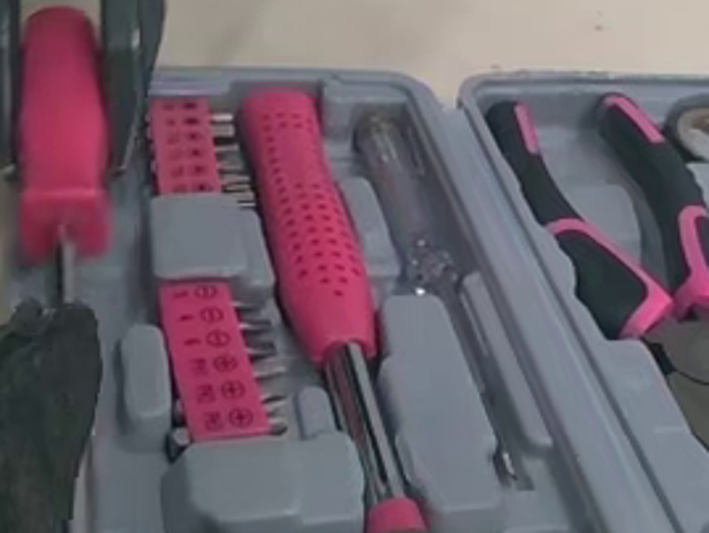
Find the distance between the point at (512, 370) and the camera. No need to be exact.
24 centimetres.
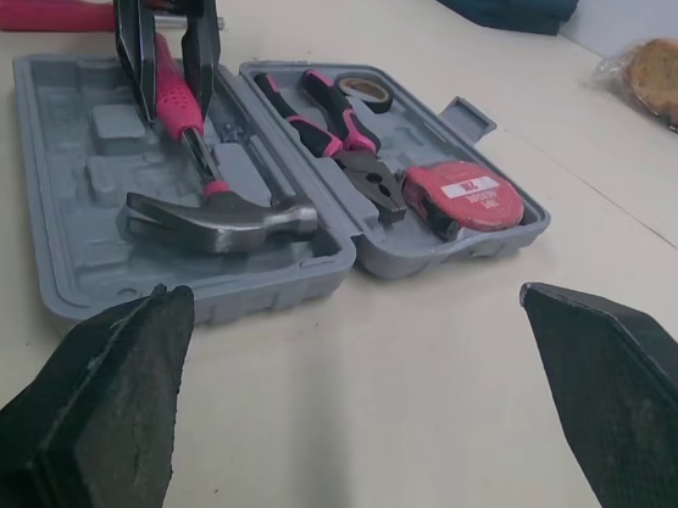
Find the distance between the point at (232, 446) and the camera. No need to be exact.
15 centimetres.
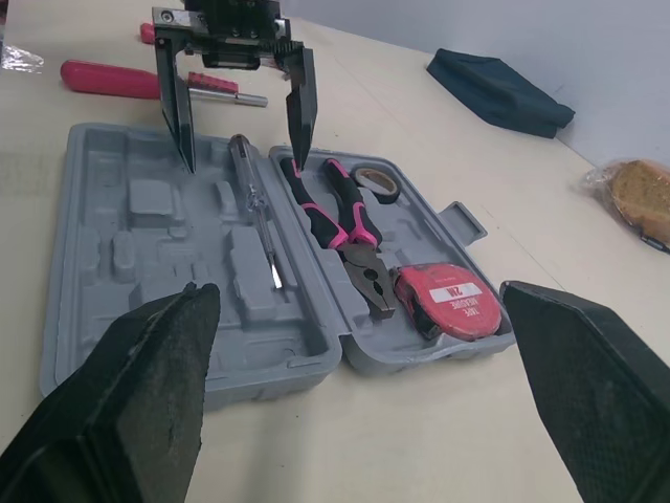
Find the distance between the point at (260, 264) and the camera. No need to be exact.
22 centimetres.
